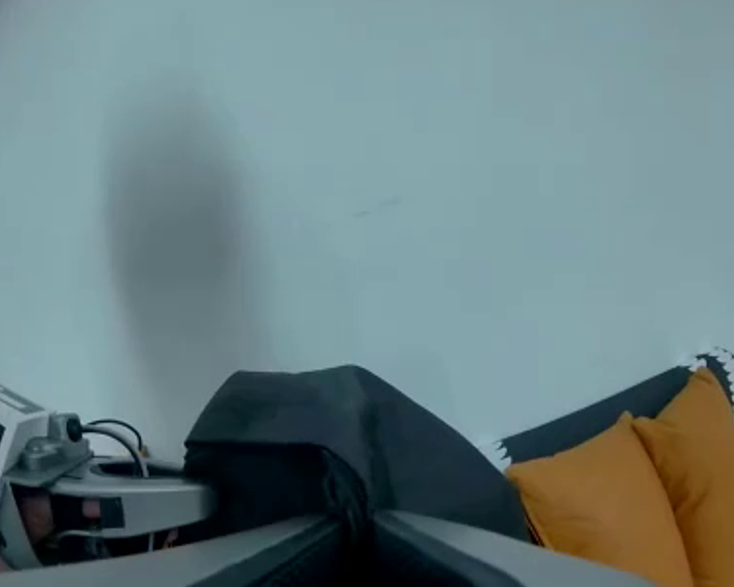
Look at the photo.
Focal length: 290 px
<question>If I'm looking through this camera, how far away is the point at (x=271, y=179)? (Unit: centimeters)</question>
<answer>37.8 centimeters</answer>
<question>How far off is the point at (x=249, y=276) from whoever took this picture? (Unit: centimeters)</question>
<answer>39.1 centimeters</answer>
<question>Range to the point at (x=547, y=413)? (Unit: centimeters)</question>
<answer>38.4 centimeters</answer>
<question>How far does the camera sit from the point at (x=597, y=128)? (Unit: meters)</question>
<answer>0.336 meters</answer>
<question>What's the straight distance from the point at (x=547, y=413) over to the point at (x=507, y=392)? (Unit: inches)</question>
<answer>3.2 inches</answer>
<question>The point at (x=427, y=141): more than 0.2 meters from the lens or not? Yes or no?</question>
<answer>yes</answer>
